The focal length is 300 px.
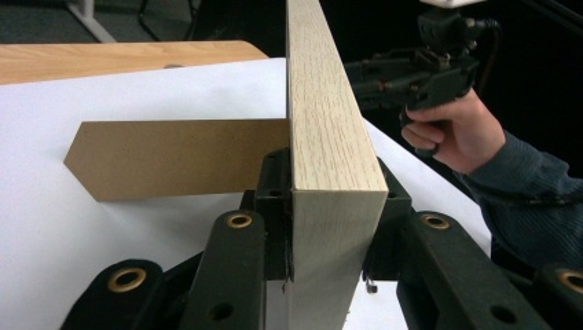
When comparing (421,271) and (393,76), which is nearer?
(421,271)

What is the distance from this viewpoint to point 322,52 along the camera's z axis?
0.142 meters

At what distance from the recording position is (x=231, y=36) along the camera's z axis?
147.6 centimetres

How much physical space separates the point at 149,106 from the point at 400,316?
34.3 centimetres

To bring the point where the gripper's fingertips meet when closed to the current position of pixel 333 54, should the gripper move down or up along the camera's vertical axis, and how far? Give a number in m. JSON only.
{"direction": "up", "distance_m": 0.059}

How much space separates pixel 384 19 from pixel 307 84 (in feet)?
3.366

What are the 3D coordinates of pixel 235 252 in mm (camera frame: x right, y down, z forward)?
(-11, 18, 62)

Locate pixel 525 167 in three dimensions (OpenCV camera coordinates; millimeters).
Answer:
(239, 3, 299)

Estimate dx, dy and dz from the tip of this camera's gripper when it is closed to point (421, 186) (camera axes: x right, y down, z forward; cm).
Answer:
(20.8, 3.0, 38.3)

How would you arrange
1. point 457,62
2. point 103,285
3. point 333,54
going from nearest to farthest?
point 103,285 < point 333,54 < point 457,62

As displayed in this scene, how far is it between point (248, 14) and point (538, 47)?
1.140 m

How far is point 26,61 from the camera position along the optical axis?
32.6 centimetres

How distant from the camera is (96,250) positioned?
205mm

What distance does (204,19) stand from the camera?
1.439 m

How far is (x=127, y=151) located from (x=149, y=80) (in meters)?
0.169

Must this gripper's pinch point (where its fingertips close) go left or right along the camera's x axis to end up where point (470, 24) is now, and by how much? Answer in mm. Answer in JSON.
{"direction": "right", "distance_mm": 136}

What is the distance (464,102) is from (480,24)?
6.8 centimetres

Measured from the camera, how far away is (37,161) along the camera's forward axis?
232mm

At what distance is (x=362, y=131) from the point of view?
8.3 centimetres

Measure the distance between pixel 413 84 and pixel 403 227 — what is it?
230 mm

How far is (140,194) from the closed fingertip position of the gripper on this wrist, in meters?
0.179

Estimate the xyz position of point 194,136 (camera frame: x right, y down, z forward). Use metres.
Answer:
(-0.076, -0.022, 0.237)

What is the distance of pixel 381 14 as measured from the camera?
38.41 inches

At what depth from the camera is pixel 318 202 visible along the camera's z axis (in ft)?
0.220

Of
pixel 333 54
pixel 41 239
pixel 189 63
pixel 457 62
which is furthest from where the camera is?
pixel 189 63

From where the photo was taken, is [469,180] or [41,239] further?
[469,180]

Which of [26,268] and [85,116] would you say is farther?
[85,116]
